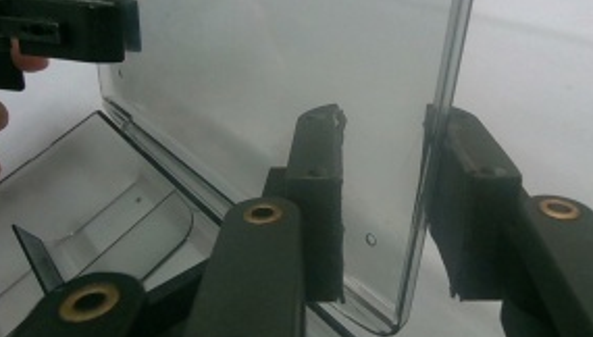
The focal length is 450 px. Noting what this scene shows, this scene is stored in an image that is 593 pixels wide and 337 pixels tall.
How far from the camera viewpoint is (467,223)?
0.076 m

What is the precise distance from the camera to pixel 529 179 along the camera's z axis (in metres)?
0.165

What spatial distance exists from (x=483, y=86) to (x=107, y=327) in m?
0.193

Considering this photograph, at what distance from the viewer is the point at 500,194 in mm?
73

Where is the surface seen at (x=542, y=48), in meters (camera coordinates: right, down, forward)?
(0.120, -0.058, 0.205)

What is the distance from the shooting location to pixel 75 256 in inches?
9.03

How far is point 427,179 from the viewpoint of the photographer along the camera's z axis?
0.293ft

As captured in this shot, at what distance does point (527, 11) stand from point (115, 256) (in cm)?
23.2

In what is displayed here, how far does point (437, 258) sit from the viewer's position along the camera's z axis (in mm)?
160

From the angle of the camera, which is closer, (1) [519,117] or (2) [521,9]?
(1) [519,117]

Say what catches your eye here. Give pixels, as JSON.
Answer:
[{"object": "lid", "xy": [275, 32]}]

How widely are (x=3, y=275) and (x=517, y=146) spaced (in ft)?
0.784

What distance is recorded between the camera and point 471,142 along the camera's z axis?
0.084 meters

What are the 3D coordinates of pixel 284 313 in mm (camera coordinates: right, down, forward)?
(-1, 17, 53)

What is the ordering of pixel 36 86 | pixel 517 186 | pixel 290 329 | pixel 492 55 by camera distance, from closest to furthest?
pixel 290 329, pixel 517 186, pixel 492 55, pixel 36 86

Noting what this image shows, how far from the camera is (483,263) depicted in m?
0.078

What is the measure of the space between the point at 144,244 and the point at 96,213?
0.062 metres

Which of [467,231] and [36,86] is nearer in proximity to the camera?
[467,231]
